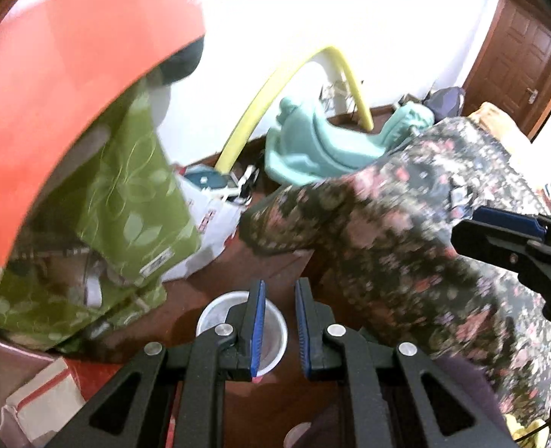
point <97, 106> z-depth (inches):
3.6
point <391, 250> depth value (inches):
11.0
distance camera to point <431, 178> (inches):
12.0
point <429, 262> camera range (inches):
9.7
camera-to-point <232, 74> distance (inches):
24.7
